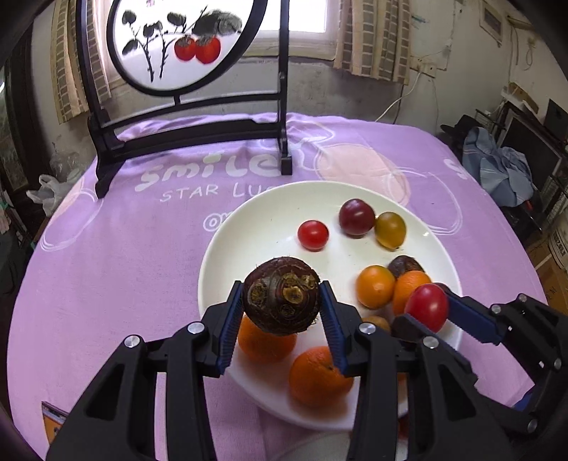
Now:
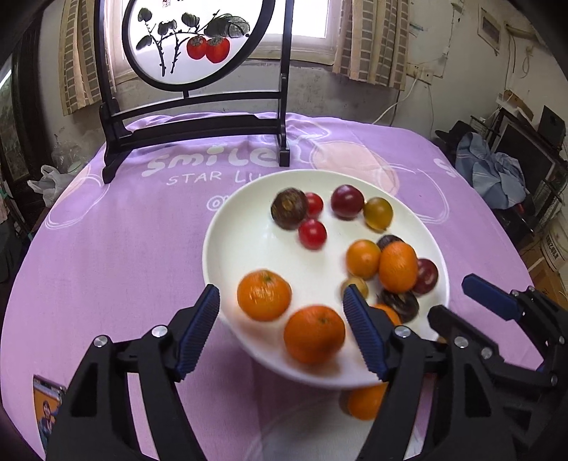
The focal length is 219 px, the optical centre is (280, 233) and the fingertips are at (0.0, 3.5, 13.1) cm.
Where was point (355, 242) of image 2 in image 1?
[366, 269]
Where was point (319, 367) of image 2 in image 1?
[326, 409]
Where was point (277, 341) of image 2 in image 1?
[282, 381]
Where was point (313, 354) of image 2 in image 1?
[320, 397]
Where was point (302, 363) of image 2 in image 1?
[308, 406]
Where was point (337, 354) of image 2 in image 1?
[344, 397]
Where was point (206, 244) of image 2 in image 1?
[202, 272]
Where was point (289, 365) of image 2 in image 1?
[295, 411]
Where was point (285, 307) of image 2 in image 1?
[289, 348]
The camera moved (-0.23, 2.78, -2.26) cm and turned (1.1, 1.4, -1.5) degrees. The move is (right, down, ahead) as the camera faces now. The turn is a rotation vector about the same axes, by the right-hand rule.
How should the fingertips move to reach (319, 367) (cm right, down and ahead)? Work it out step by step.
In image 1: (326, 409)
Lens distortion: too large to triangulate
Depth ≈ 13.6 cm
Right of the camera ≈ 2.8 cm
Down from the camera ≈ 9.8 cm
Offset = (right, down, depth) - fingertips = (2.8, 9.8, 13.6) - (0.0, 3.5, 13.1) = (2.8, 6.3, 0.5) cm
If I closed now, would that point be between the fingertips? no
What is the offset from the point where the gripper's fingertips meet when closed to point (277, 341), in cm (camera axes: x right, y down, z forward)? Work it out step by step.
In image 1: (282, 381)
Lens distortion: too large to triangulate
Depth ≈ 15.6 cm
Right of the camera ≈ -0.2 cm
Down from the camera ≈ 8.5 cm
Offset = (right, down, depth) - fingertips = (-0.2, 8.5, 15.6) - (0.0, 3.5, 13.1) = (-0.2, 5.0, 2.5) cm
If I closed now, would that point be between the fingertips? no
